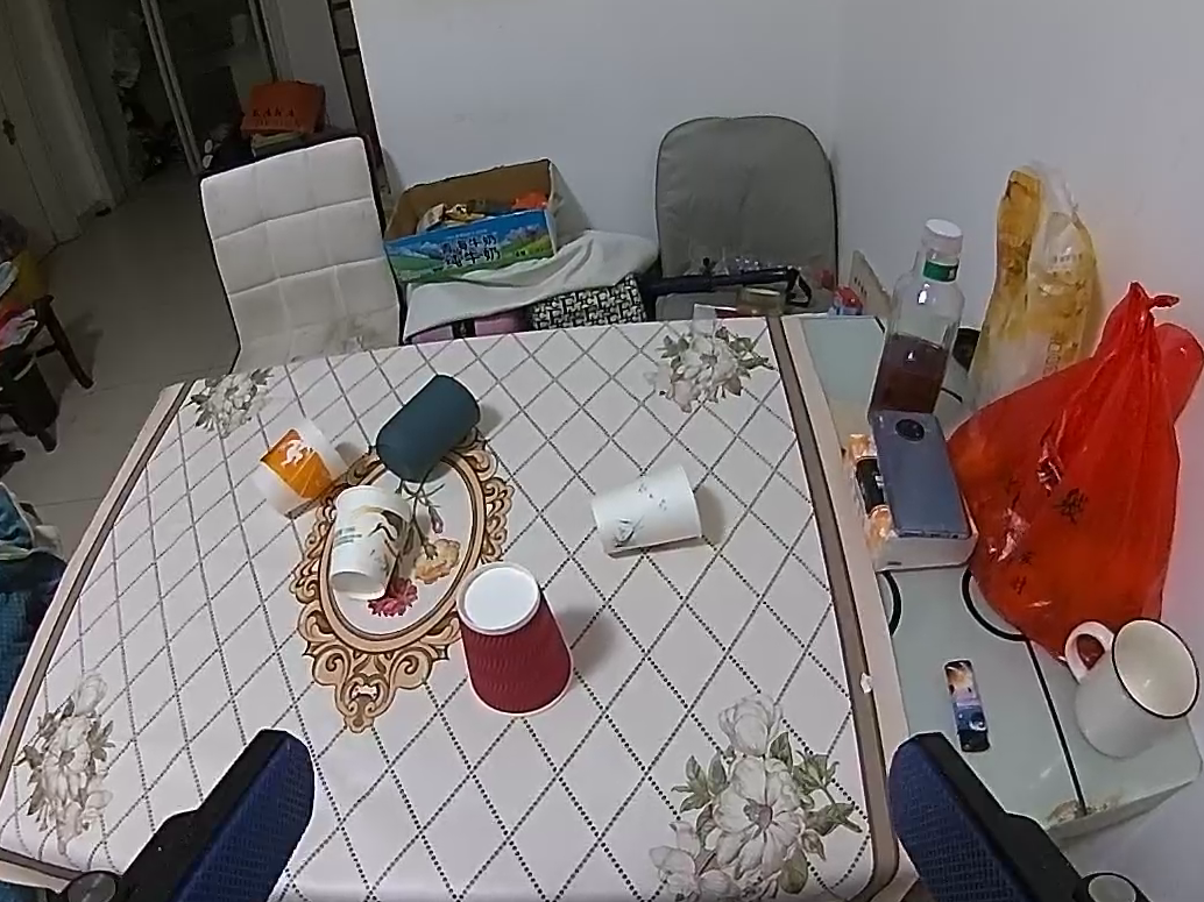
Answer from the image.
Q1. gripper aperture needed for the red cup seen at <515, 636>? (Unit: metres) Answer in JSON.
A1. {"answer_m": 0.072}

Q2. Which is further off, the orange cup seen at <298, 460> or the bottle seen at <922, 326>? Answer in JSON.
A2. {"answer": "orange cup"}

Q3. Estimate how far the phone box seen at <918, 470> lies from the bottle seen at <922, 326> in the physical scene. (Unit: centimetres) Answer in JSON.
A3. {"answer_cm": 13.5}

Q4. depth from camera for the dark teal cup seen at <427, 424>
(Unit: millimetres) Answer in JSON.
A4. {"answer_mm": 734}

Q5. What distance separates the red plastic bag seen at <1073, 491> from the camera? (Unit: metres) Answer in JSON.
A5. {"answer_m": 0.481}

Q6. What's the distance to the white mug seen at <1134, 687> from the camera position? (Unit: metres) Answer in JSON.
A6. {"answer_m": 0.447}

